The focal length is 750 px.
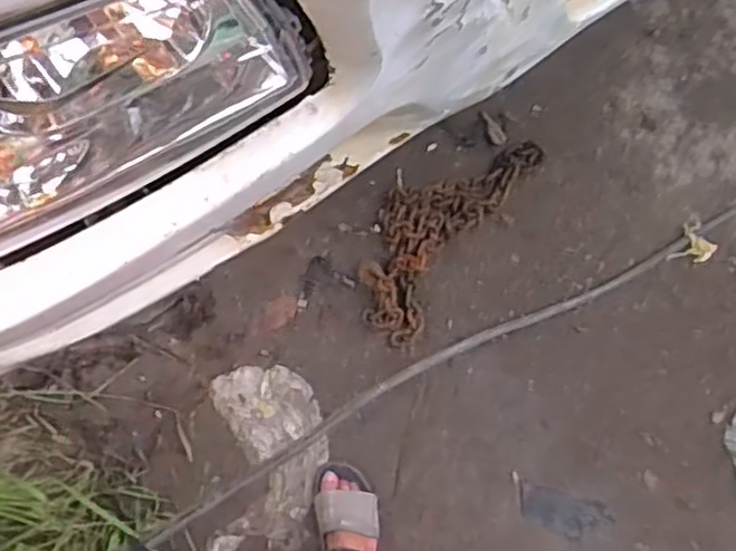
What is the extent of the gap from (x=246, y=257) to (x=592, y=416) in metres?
0.731

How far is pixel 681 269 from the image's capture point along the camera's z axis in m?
1.471

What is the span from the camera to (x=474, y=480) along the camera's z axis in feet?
4.584

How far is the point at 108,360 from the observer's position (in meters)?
1.444

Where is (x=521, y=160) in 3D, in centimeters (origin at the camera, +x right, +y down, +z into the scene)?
(30.5, -23.1, 149.3)

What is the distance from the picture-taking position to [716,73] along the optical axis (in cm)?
154.5

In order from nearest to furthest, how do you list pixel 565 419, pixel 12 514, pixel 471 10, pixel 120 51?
pixel 120 51, pixel 471 10, pixel 12 514, pixel 565 419

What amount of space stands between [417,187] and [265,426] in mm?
546

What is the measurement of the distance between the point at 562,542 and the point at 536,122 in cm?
81.3

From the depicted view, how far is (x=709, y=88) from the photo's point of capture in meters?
1.546

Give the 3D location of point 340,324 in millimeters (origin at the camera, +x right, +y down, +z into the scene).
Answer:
(-54, 94, 1452)

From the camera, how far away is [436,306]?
1448mm

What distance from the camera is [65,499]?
1.333 m

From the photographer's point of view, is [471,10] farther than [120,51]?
Yes

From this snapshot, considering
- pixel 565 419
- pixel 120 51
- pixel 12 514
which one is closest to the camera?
pixel 120 51

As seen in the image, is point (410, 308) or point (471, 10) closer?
point (471, 10)

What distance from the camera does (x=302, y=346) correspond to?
1.467m

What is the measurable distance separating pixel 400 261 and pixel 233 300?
0.332 meters

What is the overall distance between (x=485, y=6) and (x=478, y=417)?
1.030 m

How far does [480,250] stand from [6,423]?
3.139ft

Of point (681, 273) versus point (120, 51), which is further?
point (681, 273)

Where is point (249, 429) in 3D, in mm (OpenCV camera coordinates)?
(-223, 291, 1411)

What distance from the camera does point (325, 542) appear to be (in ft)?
4.439
